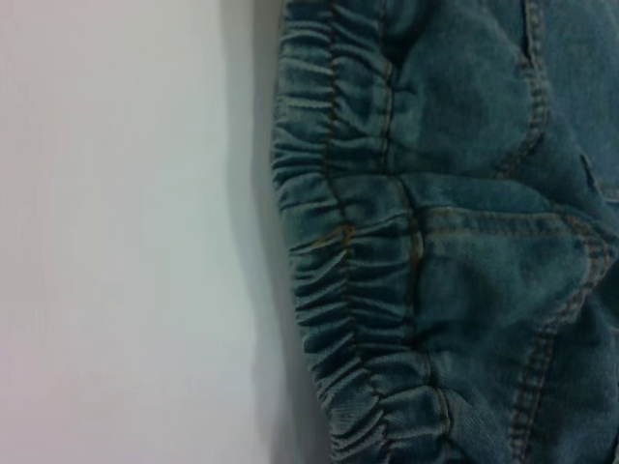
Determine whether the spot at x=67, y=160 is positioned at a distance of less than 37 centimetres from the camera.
yes
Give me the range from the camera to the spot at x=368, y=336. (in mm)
The spot at x=368, y=336 sits about 194 millimetres away.
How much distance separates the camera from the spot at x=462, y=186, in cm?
Around 21.5 centimetres.
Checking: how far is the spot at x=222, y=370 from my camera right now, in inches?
It's 6.9 inches away.
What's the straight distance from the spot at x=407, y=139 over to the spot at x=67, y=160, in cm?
~11.1 centimetres
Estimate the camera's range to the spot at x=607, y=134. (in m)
About 0.276 metres.
